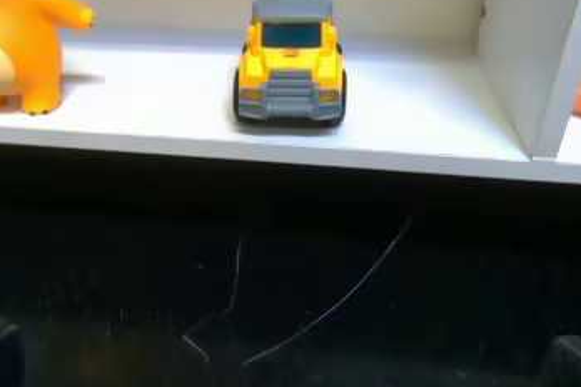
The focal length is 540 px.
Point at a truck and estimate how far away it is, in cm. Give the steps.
Position in the image: (291, 52)
Opposite edges: (245, 45), (341, 52)
Size in the image = √((341 − 245)² + (52 − 45)²) = 96 px
Actual size ≈ 5.2 cm
Depth = focal length × actual size ÷ size in the image = 540 × 5.2 ÷ 96 = 29.2 cm
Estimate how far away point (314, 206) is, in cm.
40.4
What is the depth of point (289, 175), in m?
0.437
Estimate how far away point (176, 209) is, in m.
0.404
